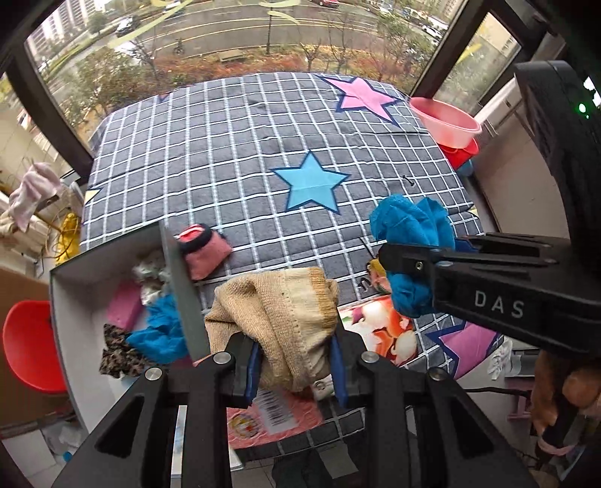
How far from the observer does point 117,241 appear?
0.21 m

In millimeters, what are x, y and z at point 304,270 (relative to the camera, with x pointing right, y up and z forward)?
(5, -7, 106)

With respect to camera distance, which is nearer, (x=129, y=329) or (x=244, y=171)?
(x=129, y=329)

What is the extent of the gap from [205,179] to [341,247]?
9.46 inches

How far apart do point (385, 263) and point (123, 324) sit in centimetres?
32.9

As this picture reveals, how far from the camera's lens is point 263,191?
34.7 cm

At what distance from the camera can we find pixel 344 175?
370 mm

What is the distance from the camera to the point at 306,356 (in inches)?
3.38

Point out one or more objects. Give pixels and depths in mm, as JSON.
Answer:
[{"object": "grey box", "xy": [177, 277], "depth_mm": 229}, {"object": "checked star blanket", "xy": [233, 157], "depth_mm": 355}, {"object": "beige knitted sock", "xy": [278, 319], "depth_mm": 88}, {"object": "pink sock", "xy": [205, 249], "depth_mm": 274}]

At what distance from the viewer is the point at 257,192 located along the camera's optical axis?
346 millimetres

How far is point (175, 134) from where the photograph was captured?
357 mm

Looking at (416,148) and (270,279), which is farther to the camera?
(416,148)

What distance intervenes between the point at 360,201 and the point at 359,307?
0.18 metres

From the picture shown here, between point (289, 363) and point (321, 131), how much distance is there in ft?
1.36

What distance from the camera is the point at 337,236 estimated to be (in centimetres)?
34.1

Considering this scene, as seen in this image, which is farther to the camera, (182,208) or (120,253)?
(182,208)

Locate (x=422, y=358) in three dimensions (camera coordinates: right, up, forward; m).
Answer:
(0.203, -0.162, 0.301)

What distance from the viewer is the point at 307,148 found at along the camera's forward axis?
375 millimetres
